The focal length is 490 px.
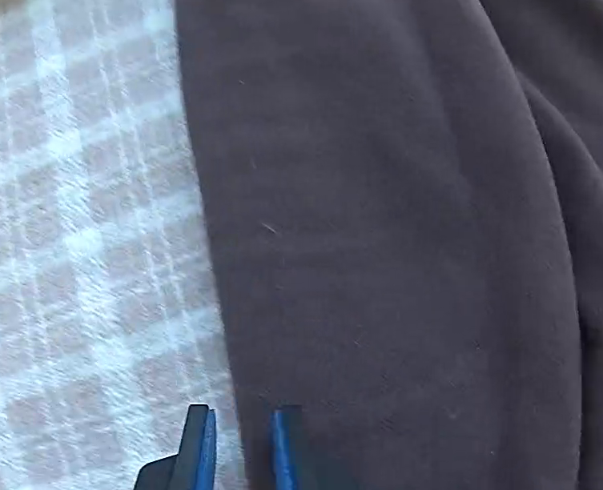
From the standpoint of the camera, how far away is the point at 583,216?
0.150m

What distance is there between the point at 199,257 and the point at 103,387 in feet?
0.172

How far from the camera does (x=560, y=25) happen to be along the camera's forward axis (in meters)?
0.175

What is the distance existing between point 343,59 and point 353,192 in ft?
0.139

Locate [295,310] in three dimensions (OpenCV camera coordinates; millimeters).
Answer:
(-2, 16, 124)

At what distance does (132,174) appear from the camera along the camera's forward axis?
160mm

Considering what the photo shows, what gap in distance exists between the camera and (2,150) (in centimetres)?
15.8

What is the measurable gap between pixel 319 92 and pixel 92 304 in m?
0.097

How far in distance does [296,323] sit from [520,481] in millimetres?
81

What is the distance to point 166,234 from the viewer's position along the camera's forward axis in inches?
6.15

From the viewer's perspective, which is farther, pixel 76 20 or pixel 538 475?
pixel 76 20

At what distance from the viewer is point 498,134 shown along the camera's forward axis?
0.137 m

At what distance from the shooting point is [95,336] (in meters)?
0.147

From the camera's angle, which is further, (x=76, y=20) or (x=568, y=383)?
(x=76, y=20)

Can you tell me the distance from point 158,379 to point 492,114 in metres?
0.131

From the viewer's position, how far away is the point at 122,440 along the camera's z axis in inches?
5.51

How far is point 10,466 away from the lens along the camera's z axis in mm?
134

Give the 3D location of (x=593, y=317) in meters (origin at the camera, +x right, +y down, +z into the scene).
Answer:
(0.098, 0.021, 0.143)

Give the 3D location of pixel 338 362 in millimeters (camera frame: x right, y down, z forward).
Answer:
(10, 30, 123)

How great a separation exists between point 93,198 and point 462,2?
142 mm
